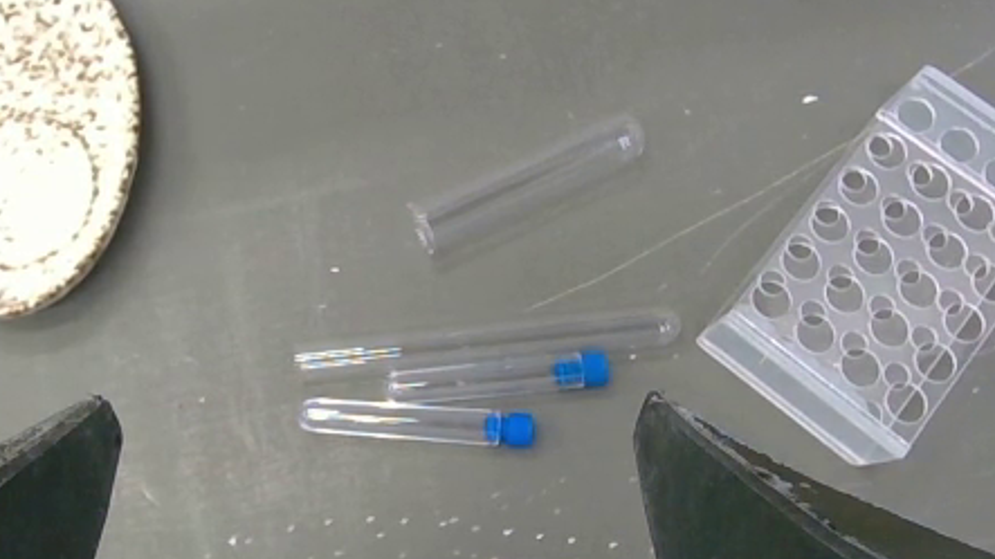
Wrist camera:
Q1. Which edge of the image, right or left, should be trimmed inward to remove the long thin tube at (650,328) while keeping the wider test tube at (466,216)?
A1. right

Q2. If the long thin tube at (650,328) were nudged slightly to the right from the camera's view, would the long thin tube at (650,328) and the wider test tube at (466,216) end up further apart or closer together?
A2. further apart

